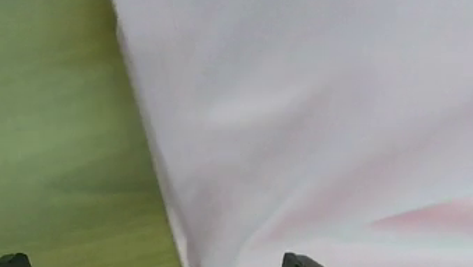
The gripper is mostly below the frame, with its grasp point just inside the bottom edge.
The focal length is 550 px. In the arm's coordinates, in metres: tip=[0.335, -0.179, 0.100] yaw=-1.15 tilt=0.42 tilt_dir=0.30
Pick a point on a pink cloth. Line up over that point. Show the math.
Pink cloth: pixel (376, 81)
Spot straight below the gripper: (151, 152)
Offset right in the image ≈ 0.085 m
Offset up in the image ≈ 0.029 m
Image right, in the arm's axes = (cos(yaw), sin(yaw)) = (cos(-1.15), sin(-1.15)) = (0.408, -0.913)
Image up, in the arm's axes = (-sin(yaw), cos(yaw)) = (0.913, 0.408)
Move = offset right * image right + offset up * image up = 0.085 * (0.408, -0.913) + 0.029 * (0.913, 0.408) = (0.061, -0.066) m
Target = tip + move = (0.335, -0.179) + (0.061, -0.066) = (0.396, -0.245) m
Length of the move = sqrt(0.061^2 + (-0.066)^2) = 0.090 m
Already lined up (within 0.02 m)? 0.090 >= 0.02, so no
